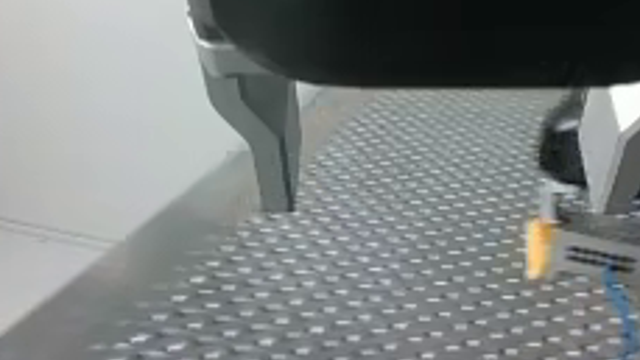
depth from camera for the spot at 540,233
In centimeters, please.
37.2
depth from camera for the spot at 554,224
In centimeters, please.
36.8
depth from camera for the spot at 333,252
In centimeters, please.
52.6
depth from camera for the spot at 6,60
In centimeters, please.
174.2
depth from camera for the spot at 473,224
In centimeters, please.
56.7
depth from camera for the spot at 18,18
In centimeters, please.
169.4
